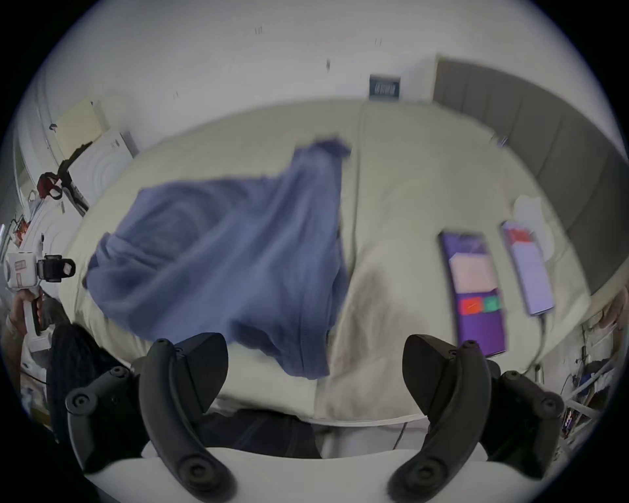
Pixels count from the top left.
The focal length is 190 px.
**Let me know the depth of the spot at 344,380.**
About 5.4 inches.

**what is distance of the spot at 397,292 to the camera**
Maybe 7.0 inches.

**Is the spot at 377,173 farther from the camera than the spot at 366,343? Yes or no?**
yes

**Which is farther away in this picture, the spot at 230,113 or the spot at 288,312?**
I'd go with the spot at 230,113.

**Where along the depth axis is the spot at 288,103, counting from the camera?**
Approximately 28.8 inches.

**Determine the distance from the spot at 288,103 to the spot at 288,312.**
Looks like 38.5 inches.

